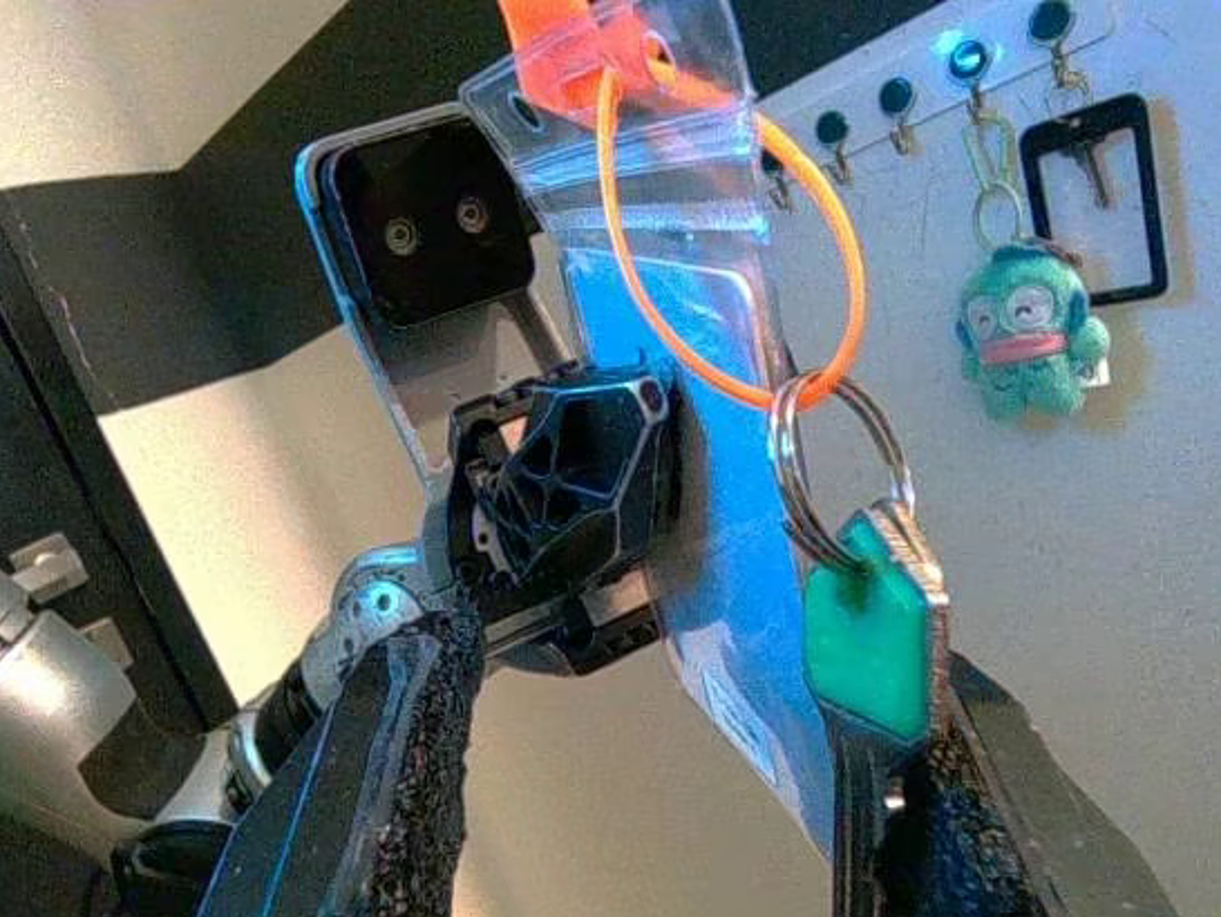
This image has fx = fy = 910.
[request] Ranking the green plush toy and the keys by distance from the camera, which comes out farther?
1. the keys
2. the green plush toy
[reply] 2
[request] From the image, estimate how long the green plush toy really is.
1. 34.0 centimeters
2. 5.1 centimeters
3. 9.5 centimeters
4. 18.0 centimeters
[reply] 3
